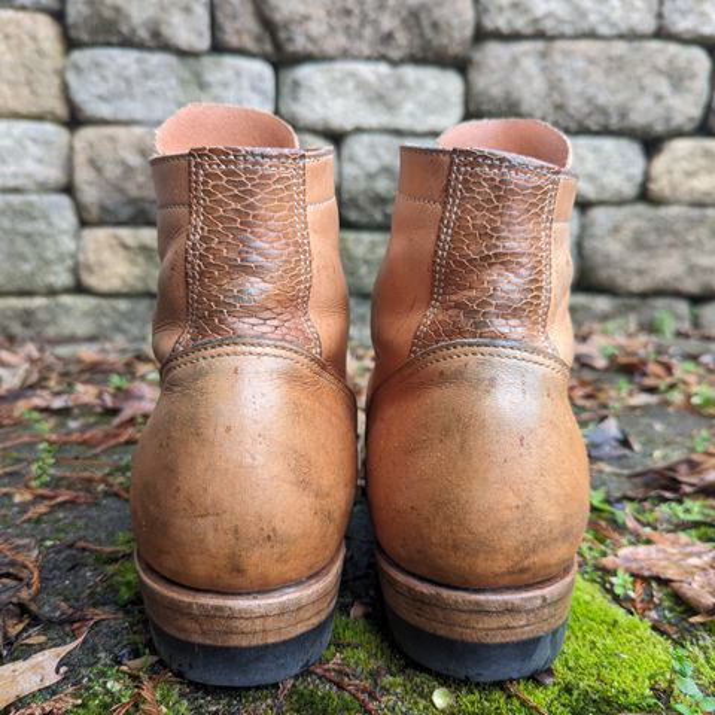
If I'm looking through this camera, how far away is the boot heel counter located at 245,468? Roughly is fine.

Around 36 cm

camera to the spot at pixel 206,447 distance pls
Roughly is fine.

Around 37 cm

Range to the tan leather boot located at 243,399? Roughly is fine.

Around 37 cm

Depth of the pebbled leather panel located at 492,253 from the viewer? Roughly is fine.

Around 38 cm

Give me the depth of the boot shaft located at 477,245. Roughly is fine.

Around 38 cm

